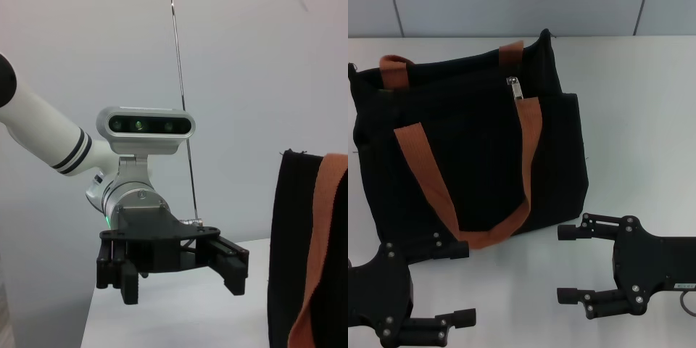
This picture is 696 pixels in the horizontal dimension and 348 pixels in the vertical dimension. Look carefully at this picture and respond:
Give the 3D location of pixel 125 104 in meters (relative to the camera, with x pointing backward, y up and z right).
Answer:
(-0.805, 0.129, -0.090)

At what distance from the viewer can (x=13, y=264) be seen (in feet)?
2.75

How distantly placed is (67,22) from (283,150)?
458 millimetres

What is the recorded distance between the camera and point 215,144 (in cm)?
82.4

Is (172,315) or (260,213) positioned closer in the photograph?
(172,315)

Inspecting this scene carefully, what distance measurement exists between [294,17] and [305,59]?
78 millimetres

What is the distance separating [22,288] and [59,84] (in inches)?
15.47

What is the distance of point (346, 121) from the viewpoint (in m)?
0.83

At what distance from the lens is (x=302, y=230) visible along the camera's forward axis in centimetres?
32.0

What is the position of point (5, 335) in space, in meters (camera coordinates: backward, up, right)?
(-2.056, -0.753, -0.786)

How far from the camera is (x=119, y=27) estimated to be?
0.79m

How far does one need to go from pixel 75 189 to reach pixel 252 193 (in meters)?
0.34

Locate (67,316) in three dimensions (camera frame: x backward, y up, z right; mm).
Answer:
(-854, -276, -207)

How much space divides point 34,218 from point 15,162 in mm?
112

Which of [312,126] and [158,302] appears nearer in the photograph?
[158,302]

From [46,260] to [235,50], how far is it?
530 mm

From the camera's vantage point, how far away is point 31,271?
84.1cm

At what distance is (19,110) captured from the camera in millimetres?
469

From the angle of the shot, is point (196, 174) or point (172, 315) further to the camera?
point (196, 174)

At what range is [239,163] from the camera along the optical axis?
0.83 m

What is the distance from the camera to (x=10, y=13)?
777mm
